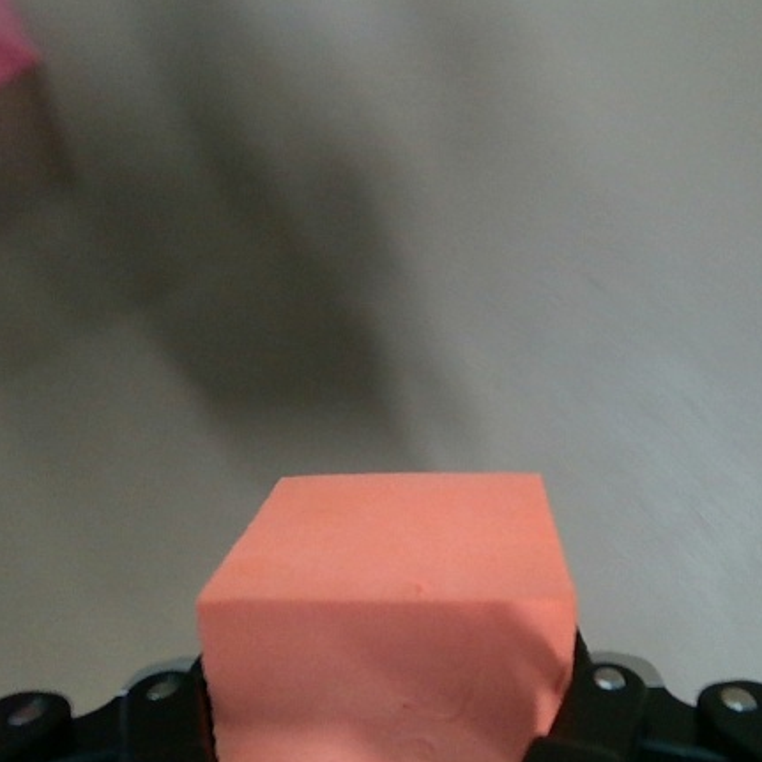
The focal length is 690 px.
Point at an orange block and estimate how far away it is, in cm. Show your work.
Position in the image: (388, 614)
Edges: (200, 627), (575, 627)
Span in pixels = 575 - 200 = 375 px
Real span ≈ 6.0 cm
Distance from the camera = focal length * real span / span in pixels = 690 * 6.0 / 375 = 11.0 cm
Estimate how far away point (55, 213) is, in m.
0.274
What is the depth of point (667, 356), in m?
0.272
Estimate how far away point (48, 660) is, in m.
0.294
